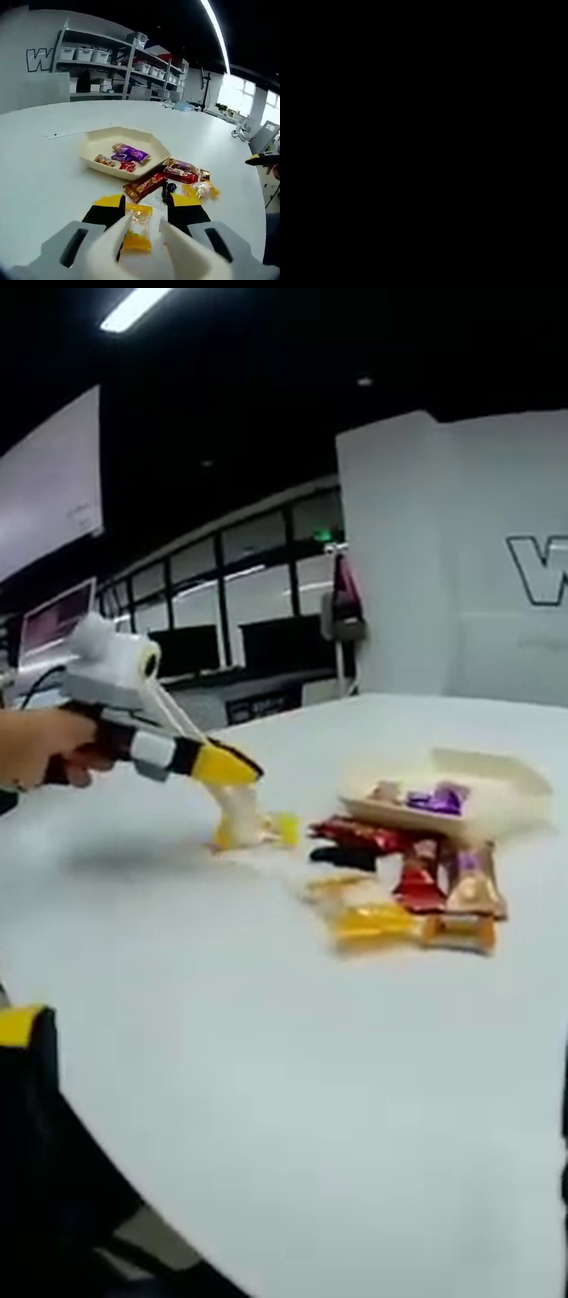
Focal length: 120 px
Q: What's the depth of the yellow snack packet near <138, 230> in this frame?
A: 13.1 cm
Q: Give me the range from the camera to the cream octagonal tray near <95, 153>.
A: 27.2 cm
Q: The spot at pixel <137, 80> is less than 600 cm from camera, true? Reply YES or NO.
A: YES
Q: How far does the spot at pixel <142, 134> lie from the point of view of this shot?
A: 35.8 cm
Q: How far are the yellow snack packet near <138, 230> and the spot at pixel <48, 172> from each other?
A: 19.8 cm
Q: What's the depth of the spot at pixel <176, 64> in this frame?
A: 375.7 cm
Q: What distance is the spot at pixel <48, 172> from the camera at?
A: 19.2 cm
